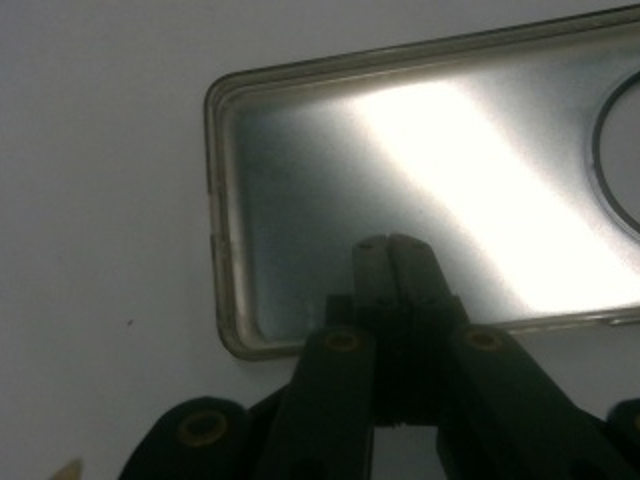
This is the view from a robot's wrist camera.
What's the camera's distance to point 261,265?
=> 12.6 centimetres.
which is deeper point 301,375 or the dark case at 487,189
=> The dark case at 487,189.
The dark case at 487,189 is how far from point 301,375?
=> 8.2 centimetres.
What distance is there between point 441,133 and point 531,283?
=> 4.9 centimetres.
